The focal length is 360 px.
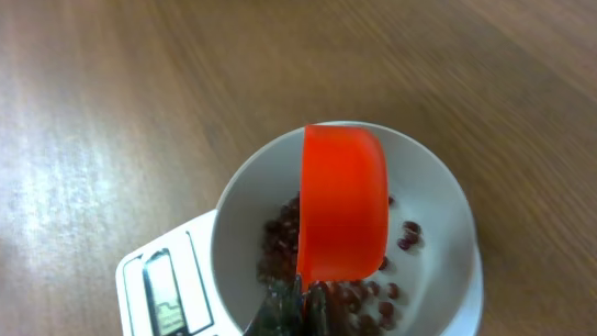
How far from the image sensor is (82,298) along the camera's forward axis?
0.26m

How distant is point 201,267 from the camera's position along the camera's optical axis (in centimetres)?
23.5

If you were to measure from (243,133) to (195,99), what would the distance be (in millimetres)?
69

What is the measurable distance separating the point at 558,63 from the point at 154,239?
35.0 cm

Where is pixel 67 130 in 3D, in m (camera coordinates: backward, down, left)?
(-0.357, -0.038, 0.230)

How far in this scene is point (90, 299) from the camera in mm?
262

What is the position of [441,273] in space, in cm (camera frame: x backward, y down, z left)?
(-17.0, 5.1, -6.9)

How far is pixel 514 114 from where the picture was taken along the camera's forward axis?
0.899 ft

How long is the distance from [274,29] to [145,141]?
0.570 ft

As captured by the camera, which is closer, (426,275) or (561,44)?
(426,275)

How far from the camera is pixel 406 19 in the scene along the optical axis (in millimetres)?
347

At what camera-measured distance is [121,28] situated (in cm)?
42.8

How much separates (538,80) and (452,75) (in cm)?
6.6

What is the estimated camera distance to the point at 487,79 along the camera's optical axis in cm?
29.5

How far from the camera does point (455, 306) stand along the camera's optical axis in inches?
5.51

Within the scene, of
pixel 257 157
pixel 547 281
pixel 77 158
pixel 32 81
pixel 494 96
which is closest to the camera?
pixel 257 157

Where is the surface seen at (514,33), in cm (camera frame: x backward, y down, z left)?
(-31.4, -12.1, -19.4)

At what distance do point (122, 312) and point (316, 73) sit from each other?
0.25m

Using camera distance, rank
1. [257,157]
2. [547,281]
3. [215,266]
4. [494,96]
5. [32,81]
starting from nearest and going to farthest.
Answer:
[215,266], [257,157], [547,281], [494,96], [32,81]

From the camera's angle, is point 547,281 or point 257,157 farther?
point 547,281

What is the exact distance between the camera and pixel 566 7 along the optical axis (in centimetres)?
32.0

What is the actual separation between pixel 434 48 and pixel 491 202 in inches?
6.09
